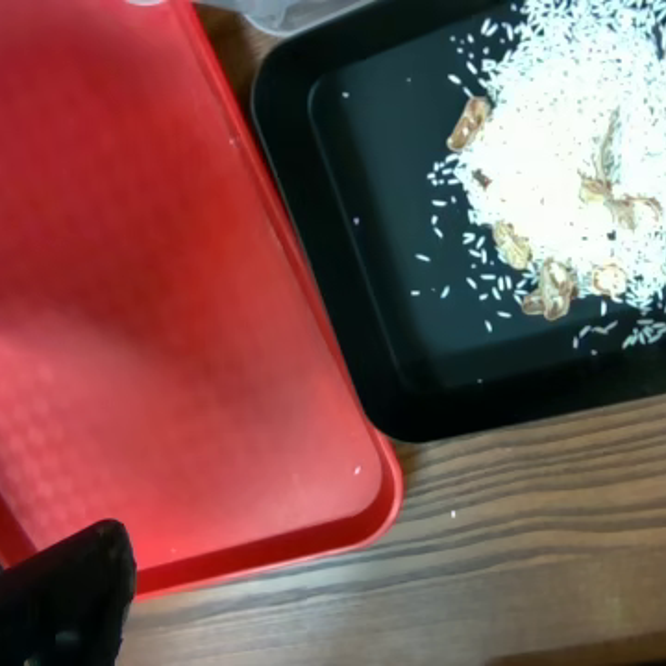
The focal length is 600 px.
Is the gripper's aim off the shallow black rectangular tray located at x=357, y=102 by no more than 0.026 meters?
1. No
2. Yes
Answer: 1
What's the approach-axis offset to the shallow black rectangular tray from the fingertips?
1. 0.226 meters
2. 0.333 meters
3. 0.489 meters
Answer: 1
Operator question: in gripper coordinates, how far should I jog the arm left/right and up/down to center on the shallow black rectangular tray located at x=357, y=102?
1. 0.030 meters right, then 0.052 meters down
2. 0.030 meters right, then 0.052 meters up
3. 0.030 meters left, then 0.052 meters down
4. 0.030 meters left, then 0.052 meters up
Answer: 4
